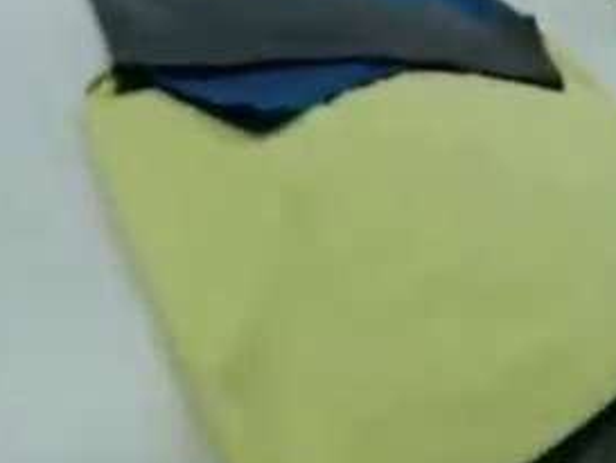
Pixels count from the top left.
### I need to know which is nearer the camera, the spot at pixel (574, 44) or the spot at pixel (120, 425). Reply in plain English.
The spot at pixel (120, 425) is the nearer one.

### I need to know which is nearer the camera, the spot at pixel (495, 138) or the spot at pixel (567, 441). Reply in plain English.
The spot at pixel (567, 441) is the nearer one.

### I need to know which is nearer the camera, the spot at pixel (515, 217) or the spot at pixel (461, 41). Reply in plain English.
The spot at pixel (515, 217) is the nearer one.

### Depth to the spot at pixel (493, 278), please. Answer in mm. A rough figure will do. Reply in plain English.
About 180 millimeters from the camera.

